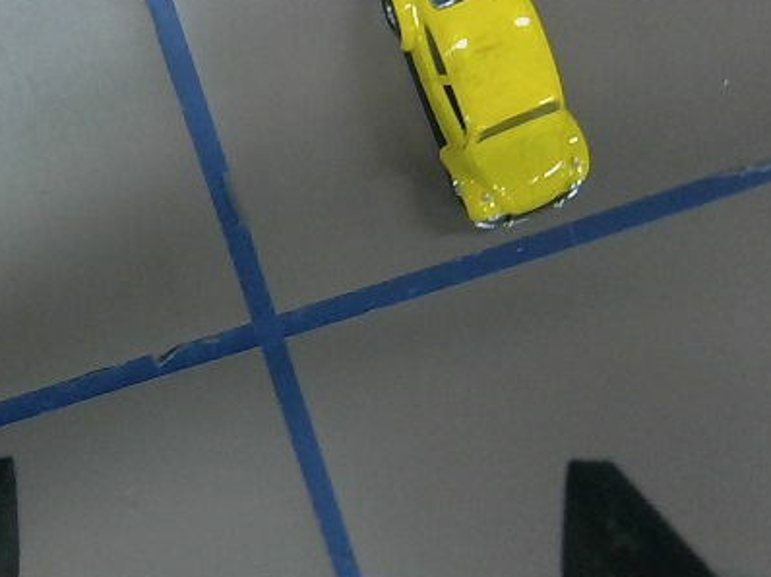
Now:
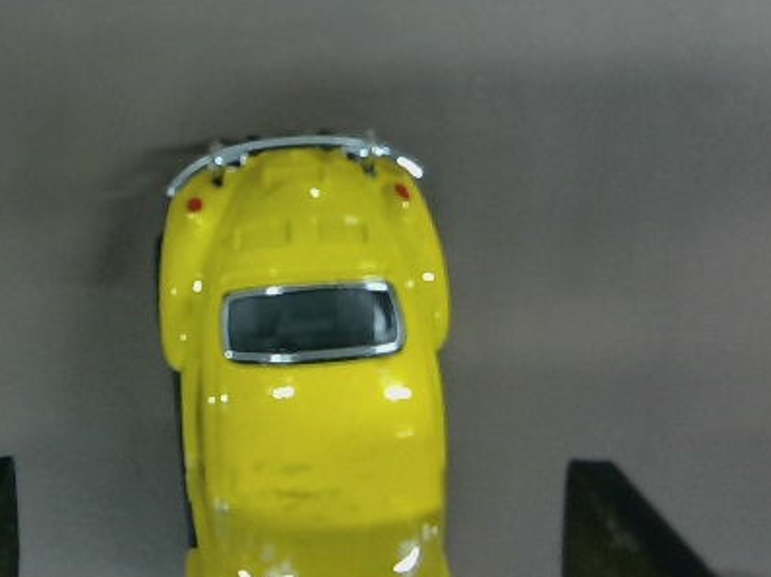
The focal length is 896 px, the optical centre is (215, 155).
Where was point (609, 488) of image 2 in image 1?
on the gripper
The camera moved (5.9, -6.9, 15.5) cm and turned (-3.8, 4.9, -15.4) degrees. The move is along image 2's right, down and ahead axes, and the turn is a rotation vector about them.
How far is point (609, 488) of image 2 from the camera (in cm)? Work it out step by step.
Match in image 1: it moves with the camera, so can't triangulate
Depth by eye ≈ 13.3 cm
